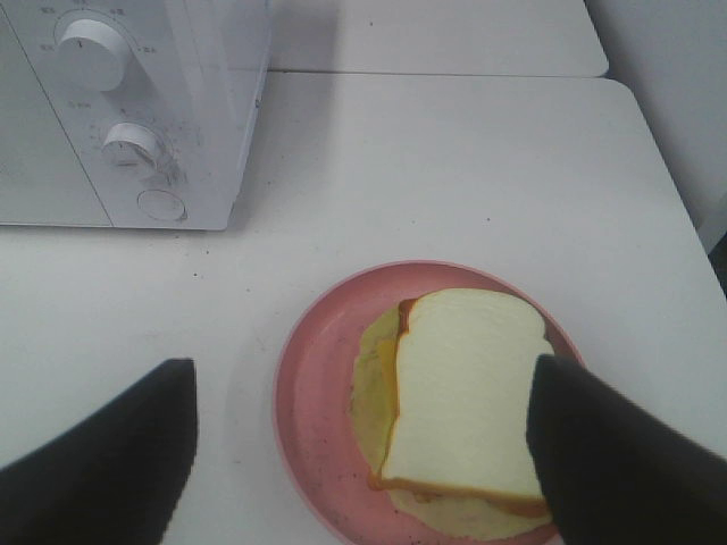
dist the sandwich at (x=466, y=392) to the plate at (x=309, y=375), in cm? Roughly is fine.
Answer: 11 cm.
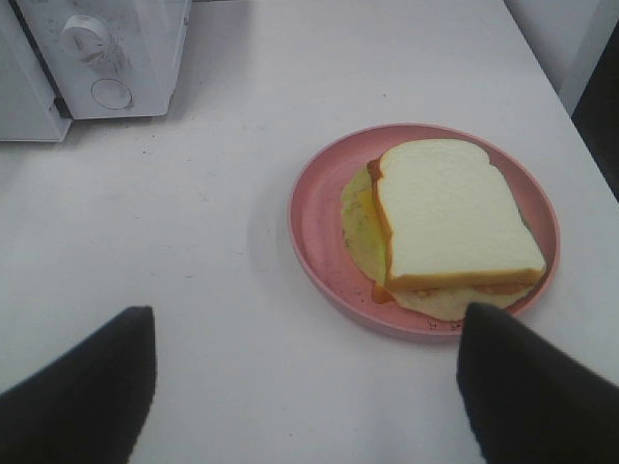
dist the sandwich at (x=452, y=221) to the round pink plate at (x=314, y=239), in cm? Roughly is fine.
Answer: 11 cm.
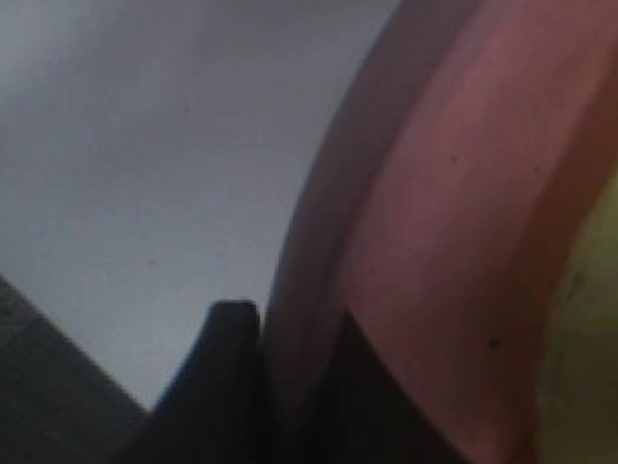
dist the spot at (x=431, y=274) to the round pink plate at (x=478, y=206), in cm? Roughly is fine.
Answer: 1 cm.
